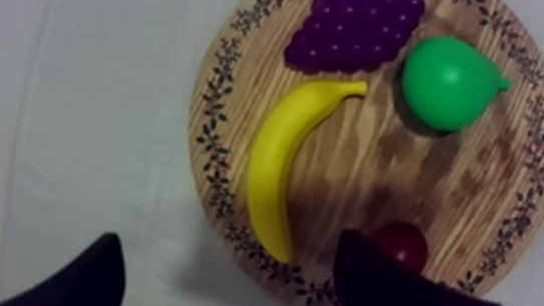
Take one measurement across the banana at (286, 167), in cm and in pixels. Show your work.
Actual span ≈ 13.5 cm
Endpoints: (256, 235), (326, 81)
Apparent span = √((326 − 256)² + (235 − 81)²) = 169 px
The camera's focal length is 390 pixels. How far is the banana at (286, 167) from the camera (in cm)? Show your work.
Distance from the camera = focal length × actual span ÷ apparent span = 390 × 13.5 ÷ 169 = 31.2 cm
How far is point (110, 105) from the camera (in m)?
0.378
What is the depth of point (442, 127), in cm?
25.6
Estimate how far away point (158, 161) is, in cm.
36.4
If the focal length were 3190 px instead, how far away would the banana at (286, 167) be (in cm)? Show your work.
Distance from the camera = focal length × actual span ÷ apparent span = 3190 × 13.5 ÷ 169 = 254.8 cm
